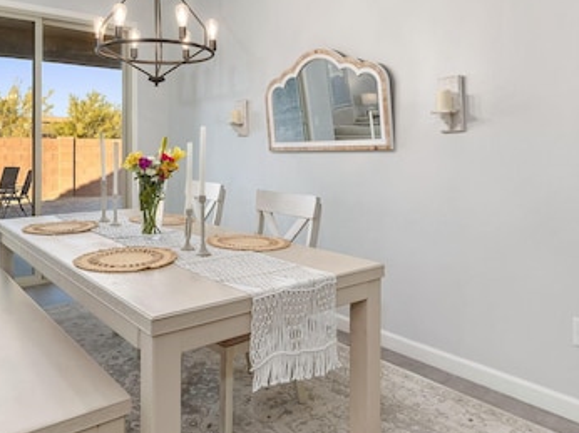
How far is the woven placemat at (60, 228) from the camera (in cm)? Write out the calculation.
Opposite edges: (22, 230), (97, 226)
True size ≈ 36.6 cm
Apparent size = sqrt((97 - 22)^2 + (230 - 226)^2) = 75 px
Focal length ≈ 490 px
Distance = focal length * true size / apparent size = 490 * 36.6 / 75 = 239.1 cm
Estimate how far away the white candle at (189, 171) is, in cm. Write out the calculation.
Opposite edges: (190, 141), (187, 208)
True size ≈ 25.5 cm
Apparent size = sqrt((190 - 187)^2 + (208 - 141)^2) = 67 px
Distance = focal length * true size / apparent size = 490 * 25.5 / 67 = 186.5 cm
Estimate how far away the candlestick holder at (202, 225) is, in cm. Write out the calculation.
Opposite edges: (200, 194), (204, 256)
True size ≈ 23.7 cm
Apparent size = sqrt((204 - 200)^2 + (256 - 194)^2) = 62 px
Distance = focal length * true size / apparent size = 490 * 23.7 / 62 = 187.3 cm
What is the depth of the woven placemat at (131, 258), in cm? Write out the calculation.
Opposite edges: (73, 262), (177, 258)
True size ≈ 37.4 cm
Apparent size = sqrt((177 - 73)^2 + (262 - 258)^2) = 104 px
Distance = focal length * true size / apparent size = 490 * 37.4 / 104 = 176.2 cm
